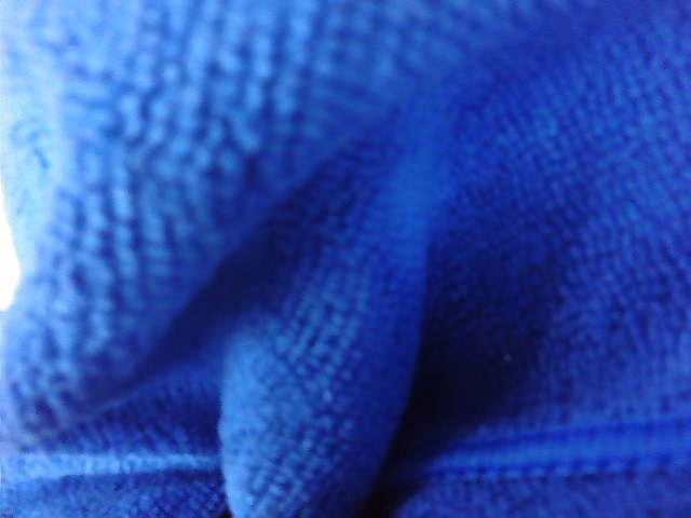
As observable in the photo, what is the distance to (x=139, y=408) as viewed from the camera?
0.245ft

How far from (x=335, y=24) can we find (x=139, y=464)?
0.07 metres

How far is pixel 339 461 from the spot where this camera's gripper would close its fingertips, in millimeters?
25

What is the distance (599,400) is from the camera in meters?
0.07

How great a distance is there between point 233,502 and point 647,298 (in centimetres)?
6.6

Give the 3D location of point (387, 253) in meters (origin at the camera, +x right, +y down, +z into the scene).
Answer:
(0.005, -0.001, 0.066)

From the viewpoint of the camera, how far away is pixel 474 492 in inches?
2.71

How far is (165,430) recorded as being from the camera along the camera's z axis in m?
0.08

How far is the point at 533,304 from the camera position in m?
0.07

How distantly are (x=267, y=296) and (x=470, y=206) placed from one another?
0.03 metres

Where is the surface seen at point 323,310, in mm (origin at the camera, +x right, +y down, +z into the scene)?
(-4, 7, 66)

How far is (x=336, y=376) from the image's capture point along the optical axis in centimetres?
6.8

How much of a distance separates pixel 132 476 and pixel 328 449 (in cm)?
3.4

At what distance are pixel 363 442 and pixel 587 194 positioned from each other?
0.05 meters

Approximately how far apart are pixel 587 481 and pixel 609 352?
0.02m

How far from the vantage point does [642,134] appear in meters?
0.06

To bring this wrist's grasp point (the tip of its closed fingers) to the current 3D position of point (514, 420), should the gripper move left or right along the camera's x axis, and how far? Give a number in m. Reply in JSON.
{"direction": "right", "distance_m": 0.033}

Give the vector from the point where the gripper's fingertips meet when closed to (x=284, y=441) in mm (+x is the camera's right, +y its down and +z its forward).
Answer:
(-1, -11, -26)

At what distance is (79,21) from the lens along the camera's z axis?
0.155 feet

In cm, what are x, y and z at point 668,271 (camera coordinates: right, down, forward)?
(4.2, 0.2, 6.5)

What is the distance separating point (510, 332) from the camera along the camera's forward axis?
0.07 meters
